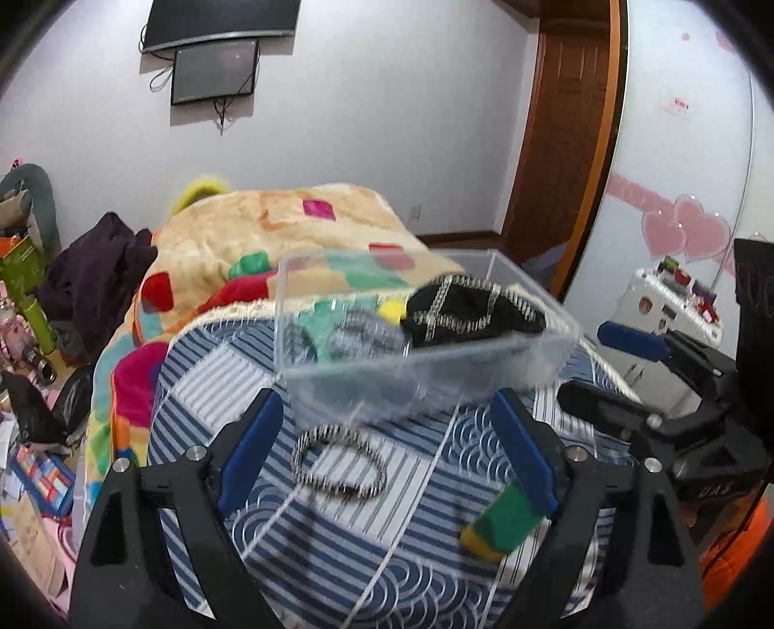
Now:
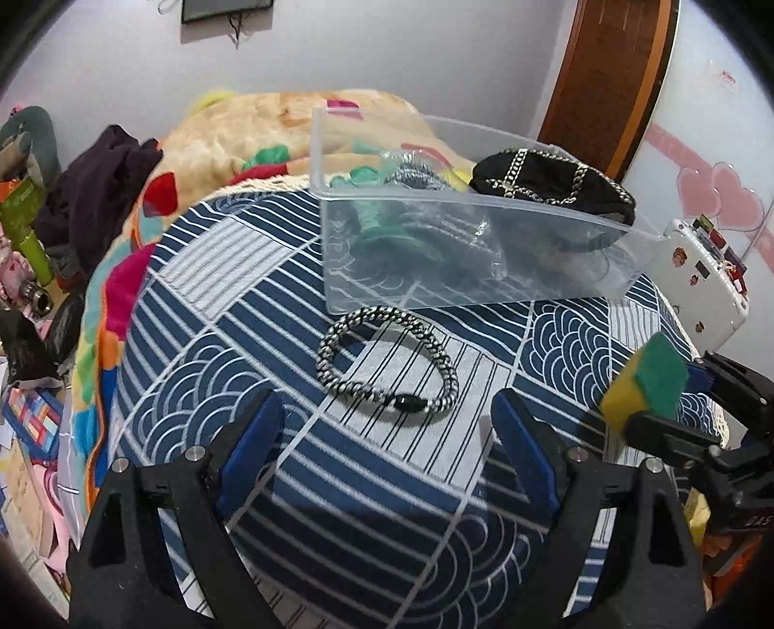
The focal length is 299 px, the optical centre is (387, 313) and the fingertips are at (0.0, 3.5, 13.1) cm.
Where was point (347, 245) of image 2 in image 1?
[307, 377]
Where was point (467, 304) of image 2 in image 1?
[401, 414]
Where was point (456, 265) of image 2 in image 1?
[391, 388]
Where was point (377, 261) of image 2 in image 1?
[330, 389]
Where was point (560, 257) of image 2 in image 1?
[482, 366]
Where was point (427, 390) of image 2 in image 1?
[365, 480]
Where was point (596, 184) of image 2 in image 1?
[504, 308]
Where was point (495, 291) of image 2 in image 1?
[424, 402]
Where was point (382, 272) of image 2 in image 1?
[335, 396]
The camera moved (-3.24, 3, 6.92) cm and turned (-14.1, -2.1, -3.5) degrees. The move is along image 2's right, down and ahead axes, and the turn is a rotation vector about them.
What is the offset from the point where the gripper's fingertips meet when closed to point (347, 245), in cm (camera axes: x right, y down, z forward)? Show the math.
In image 1: (307, 377)
Lens distortion: too large to triangulate
Depth ≈ 11.9 cm
Right of the camera = (x − centre x) × depth ÷ focal length = (347 − 387) × 11.9 ÷ 299 = -1.6 cm
Down from the camera = (y − centre y) × depth ÷ focal length = (245 − 313) × 11.9 ÷ 299 = -2.7 cm
From the fingertips = (right, down, depth) − fingertips = (-1.6, -2.7, 11.9) − (0.0, 3.5, 13.1) = (-1.6, -6.2, -1.2) cm
Between the fingers? no
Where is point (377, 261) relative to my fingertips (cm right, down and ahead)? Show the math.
In image 1: (330, 389)
Lens distortion: too large to triangulate
Depth ≈ 12.9 cm
Right of the camera = (x − centre x) × depth ÷ focal length = (377 − 387) × 12.9 ÷ 299 = -0.4 cm
Down from the camera = (y − centre y) × depth ÷ focal length = (261 − 313) × 12.9 ÷ 299 = -2.2 cm
From the fingertips = (right, down, depth) − fingertips = (-0.4, -2.2, 12.9) − (0.0, 3.5, 13.1) = (-0.4, -5.7, -0.2) cm
Between the fingers? no
